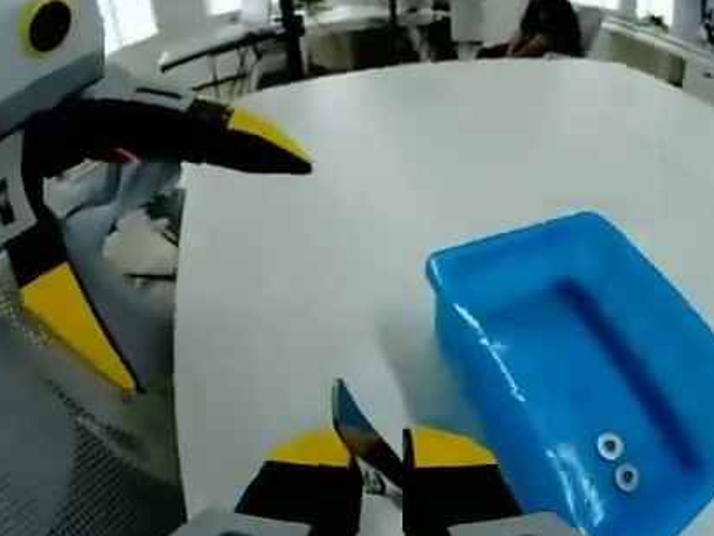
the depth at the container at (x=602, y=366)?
6.8 inches
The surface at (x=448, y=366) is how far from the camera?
7.6 inches
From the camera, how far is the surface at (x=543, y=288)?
8.5 inches
